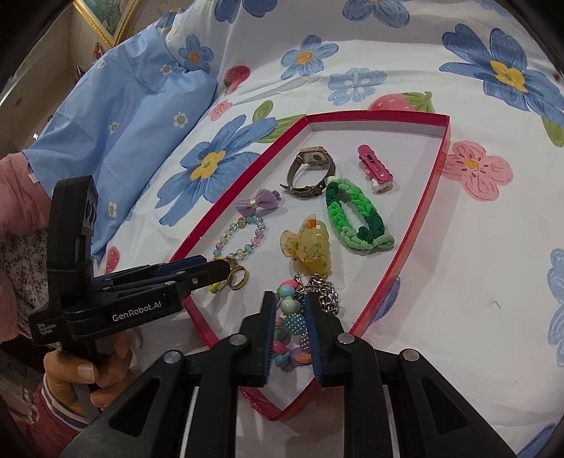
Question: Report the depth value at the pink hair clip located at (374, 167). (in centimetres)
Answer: 18.1 centimetres.

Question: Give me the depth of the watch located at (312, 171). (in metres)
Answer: 0.236 metres.

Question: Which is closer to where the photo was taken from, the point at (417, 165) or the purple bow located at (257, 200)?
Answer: The point at (417, 165).

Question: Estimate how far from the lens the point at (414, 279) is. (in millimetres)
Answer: 120 millimetres.

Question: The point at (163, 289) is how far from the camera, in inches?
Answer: 4.4 inches.

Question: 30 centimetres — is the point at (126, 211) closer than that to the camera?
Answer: No.

